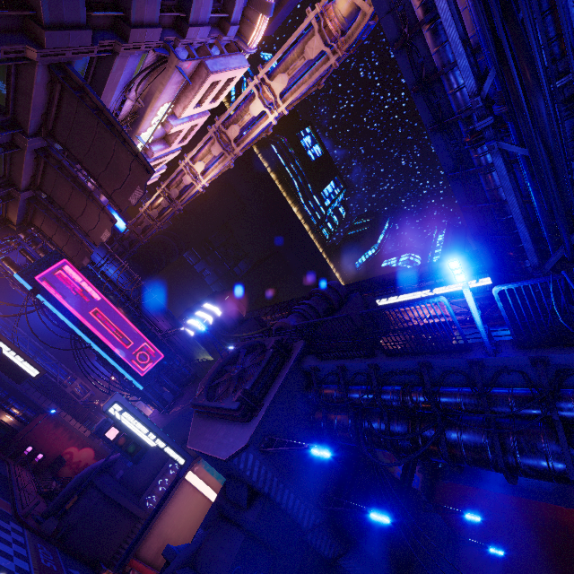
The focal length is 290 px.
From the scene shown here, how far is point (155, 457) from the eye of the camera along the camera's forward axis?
26.5 meters

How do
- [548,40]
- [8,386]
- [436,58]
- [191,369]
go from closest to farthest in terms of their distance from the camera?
[548,40], [436,58], [191,369], [8,386]

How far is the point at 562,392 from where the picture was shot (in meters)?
7.70

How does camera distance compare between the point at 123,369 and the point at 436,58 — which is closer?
the point at 436,58

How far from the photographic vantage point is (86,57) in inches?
441

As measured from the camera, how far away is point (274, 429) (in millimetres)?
12070

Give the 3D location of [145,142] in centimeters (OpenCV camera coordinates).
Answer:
(-837, -858, 1700)

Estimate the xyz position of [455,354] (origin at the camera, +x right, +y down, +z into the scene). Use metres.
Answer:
(5.43, 2.19, 9.27)

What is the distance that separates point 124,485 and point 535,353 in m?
30.5

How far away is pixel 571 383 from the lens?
7.88 meters

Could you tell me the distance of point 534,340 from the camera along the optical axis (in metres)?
7.86

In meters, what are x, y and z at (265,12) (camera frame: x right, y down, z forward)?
(-1.06, -13.84, 14.45)

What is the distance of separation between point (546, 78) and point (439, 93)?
7.05 metres

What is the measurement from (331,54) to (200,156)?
13108 mm

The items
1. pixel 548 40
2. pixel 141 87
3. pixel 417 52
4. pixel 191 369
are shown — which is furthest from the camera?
pixel 191 369

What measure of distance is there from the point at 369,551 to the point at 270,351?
12.2 m

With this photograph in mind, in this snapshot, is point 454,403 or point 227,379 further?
point 227,379

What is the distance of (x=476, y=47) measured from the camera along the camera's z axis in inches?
318

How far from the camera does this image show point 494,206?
10750 millimetres

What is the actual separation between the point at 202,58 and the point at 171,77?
165 cm

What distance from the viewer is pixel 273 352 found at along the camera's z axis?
44.4 ft

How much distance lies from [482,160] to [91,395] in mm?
56990

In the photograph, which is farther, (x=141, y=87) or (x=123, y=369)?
(x=123, y=369)
